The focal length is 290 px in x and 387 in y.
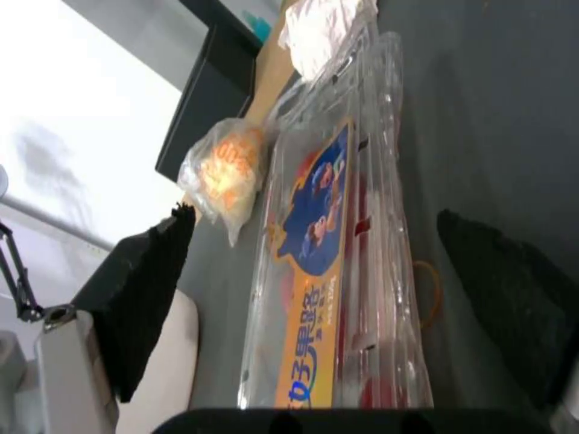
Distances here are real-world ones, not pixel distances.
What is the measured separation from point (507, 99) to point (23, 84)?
33.57 inches

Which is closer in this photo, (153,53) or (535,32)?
(535,32)

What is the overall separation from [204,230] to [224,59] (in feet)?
0.756

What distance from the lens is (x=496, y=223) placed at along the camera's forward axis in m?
0.116

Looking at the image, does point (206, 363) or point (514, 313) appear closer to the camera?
point (514, 313)

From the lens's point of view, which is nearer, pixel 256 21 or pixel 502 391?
pixel 502 391

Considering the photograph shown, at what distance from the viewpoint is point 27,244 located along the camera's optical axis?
873 millimetres

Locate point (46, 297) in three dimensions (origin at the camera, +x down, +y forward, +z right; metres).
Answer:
(0.213, 1.028, -0.870)

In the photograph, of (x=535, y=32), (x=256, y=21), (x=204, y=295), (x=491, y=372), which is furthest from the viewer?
(x=256, y=21)

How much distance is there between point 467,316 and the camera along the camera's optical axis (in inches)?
4.50

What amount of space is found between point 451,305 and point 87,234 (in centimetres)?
105.3

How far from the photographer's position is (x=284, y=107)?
32.1cm

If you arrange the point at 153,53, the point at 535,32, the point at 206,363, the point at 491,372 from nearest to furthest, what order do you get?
the point at 491,372
the point at 535,32
the point at 206,363
the point at 153,53

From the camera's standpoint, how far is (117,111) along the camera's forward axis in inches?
26.00

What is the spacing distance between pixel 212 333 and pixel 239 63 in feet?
1.251

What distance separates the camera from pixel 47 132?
2.266 ft

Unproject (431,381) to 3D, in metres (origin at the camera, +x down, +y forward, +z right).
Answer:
(0.050, 0.117, 0.057)

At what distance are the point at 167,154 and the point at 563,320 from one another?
21.88 inches

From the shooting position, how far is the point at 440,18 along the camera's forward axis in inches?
6.91

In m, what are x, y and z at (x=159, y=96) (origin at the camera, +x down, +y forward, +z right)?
(-0.200, 0.642, -0.290)

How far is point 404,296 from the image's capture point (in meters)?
0.124

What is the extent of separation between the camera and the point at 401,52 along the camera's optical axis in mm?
194
